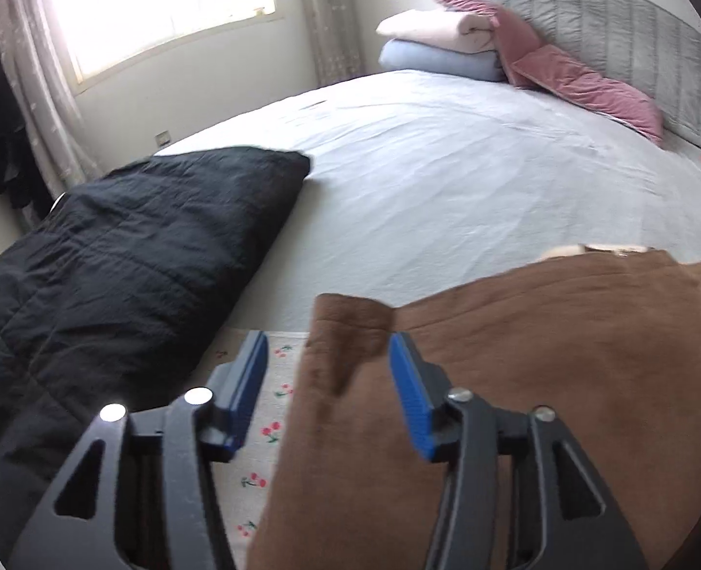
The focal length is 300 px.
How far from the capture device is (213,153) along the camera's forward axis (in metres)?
0.41

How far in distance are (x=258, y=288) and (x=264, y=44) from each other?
208.6 centimetres

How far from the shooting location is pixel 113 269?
0.20 meters

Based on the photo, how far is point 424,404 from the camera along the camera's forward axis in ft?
0.25

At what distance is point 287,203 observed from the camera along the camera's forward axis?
38.0 cm

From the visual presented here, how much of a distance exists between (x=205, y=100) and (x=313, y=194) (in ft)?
5.72

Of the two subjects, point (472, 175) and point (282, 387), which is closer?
point (282, 387)

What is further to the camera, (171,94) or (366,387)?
(171,94)

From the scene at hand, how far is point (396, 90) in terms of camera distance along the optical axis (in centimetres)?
85.3

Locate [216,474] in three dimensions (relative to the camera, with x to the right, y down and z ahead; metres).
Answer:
(-0.090, 0.135, 0.163)

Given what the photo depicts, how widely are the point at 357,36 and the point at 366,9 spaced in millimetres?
254

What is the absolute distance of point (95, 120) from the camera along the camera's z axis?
1.08 m

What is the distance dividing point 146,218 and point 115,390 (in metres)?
0.22

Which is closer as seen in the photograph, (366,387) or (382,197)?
(366,387)

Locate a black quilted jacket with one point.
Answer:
[121, 274]

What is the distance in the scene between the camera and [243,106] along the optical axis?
1.68 meters

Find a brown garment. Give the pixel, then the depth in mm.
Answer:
(511,371), 148 mm

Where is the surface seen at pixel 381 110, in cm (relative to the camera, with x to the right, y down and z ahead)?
(8.8, -45.2, 68.8)

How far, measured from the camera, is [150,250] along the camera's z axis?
231mm
